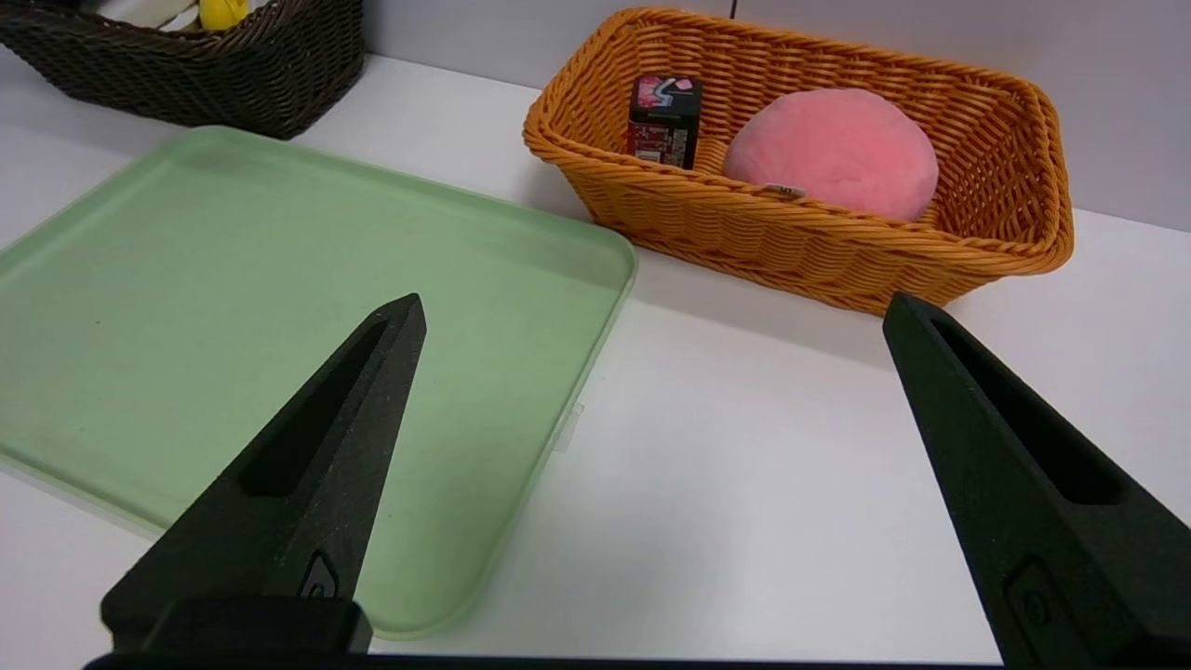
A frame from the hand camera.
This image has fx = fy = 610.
how long is the thing, the orange basket at (791, 238)
I need it in centimeters. Just the number.
28.9
